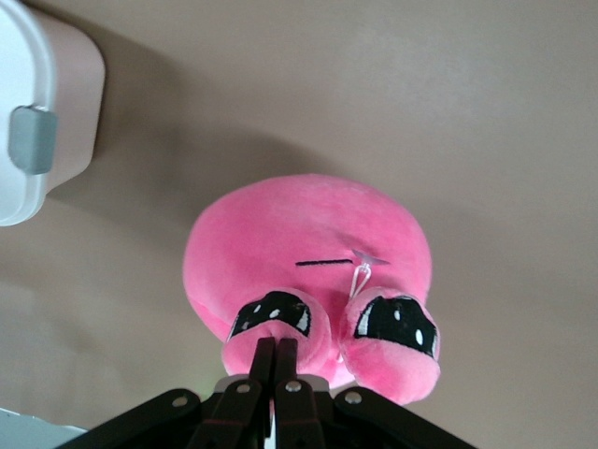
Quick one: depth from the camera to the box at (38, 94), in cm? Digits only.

33.5

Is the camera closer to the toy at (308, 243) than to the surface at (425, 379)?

No.

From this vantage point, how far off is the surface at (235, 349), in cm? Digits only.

15.8

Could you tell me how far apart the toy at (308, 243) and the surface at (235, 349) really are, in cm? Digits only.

8.1

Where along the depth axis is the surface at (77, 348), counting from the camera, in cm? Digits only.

66.3

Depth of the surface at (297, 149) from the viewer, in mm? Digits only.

489

